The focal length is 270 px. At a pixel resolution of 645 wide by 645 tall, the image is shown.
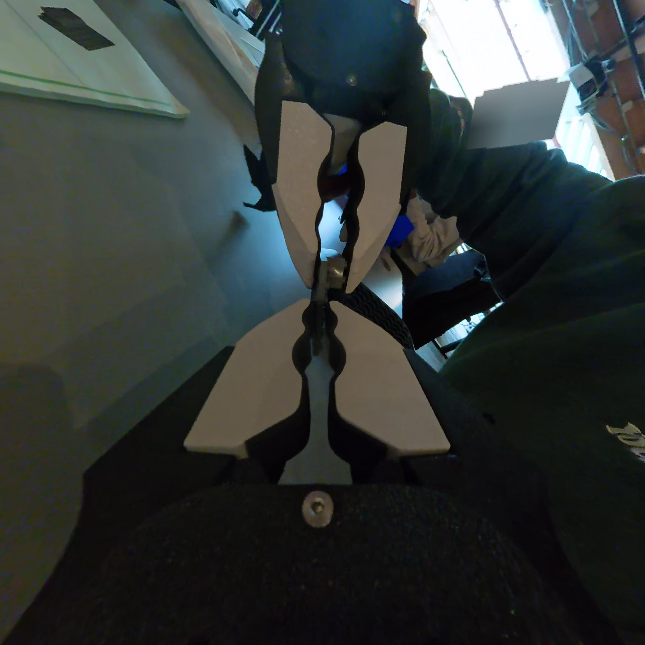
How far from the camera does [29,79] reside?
0.521ft

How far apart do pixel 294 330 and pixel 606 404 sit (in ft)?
0.722

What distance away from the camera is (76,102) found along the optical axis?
18.1cm

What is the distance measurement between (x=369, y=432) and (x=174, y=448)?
0.046 meters

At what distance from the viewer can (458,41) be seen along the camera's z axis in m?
4.416

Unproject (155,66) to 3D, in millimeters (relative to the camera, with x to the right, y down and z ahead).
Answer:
(-168, -258, 273)

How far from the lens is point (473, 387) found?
0.250 metres

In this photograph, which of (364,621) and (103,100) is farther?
(103,100)

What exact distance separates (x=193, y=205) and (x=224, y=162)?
0.328 ft

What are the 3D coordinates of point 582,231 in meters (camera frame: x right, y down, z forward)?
(0.267, -0.094, 0.278)

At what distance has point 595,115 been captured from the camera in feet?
11.791

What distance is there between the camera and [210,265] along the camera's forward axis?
20.4 centimetres

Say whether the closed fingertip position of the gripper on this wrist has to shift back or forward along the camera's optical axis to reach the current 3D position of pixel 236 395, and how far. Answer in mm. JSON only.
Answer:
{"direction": "back", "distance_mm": 68}

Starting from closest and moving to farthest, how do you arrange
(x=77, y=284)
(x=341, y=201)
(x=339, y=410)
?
(x=339, y=410), (x=77, y=284), (x=341, y=201)

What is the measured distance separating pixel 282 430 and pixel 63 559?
4.2cm

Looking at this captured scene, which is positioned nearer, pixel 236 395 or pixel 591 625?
pixel 591 625

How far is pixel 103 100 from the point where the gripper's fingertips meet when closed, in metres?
0.223

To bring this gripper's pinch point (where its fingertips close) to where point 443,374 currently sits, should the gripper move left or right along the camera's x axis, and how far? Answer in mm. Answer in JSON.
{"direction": "right", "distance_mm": 135}

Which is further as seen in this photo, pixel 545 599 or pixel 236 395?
pixel 236 395

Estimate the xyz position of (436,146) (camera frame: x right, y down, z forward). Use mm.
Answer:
(110, -170, 261)

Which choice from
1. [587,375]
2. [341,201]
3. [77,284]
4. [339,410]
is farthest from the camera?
[341,201]

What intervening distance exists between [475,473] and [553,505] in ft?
0.503

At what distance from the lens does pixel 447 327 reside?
43.78 inches

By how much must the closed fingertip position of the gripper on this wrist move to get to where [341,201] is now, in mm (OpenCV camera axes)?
(39, -235, 399)

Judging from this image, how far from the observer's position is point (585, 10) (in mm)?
3169

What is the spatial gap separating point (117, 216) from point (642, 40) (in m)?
5.414

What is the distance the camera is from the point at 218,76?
0.378m
